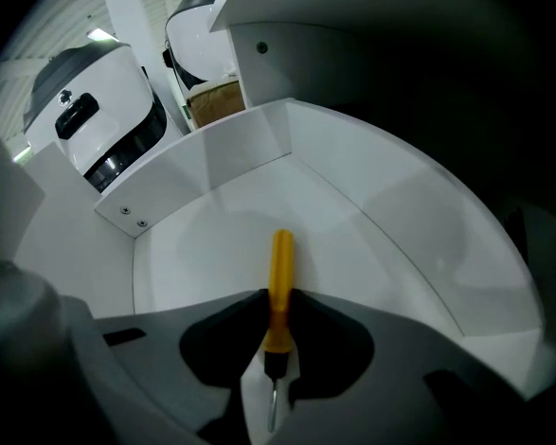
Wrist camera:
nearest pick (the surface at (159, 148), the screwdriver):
screwdriver
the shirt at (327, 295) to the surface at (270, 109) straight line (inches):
Can't see any shirt.
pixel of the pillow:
Not in frame.
